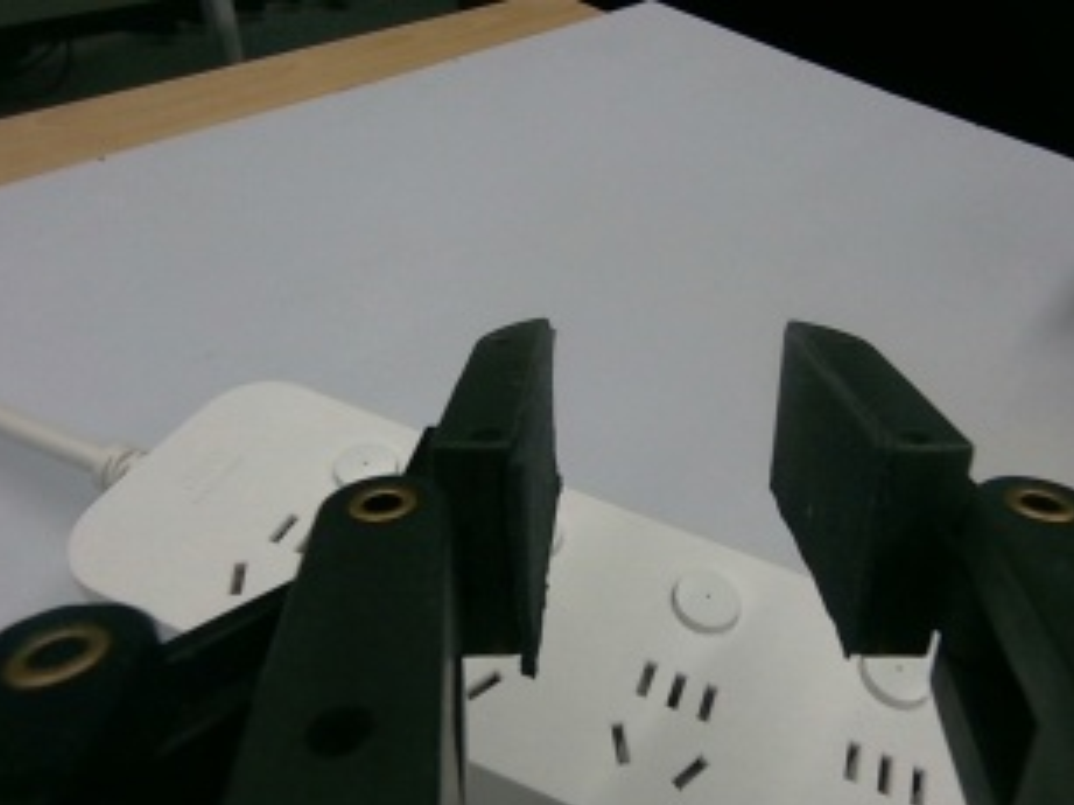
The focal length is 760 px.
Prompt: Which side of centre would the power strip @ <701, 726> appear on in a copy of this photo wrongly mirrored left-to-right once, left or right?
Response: Left

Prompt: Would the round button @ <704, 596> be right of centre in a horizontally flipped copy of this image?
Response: No

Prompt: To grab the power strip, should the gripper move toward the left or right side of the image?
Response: Right

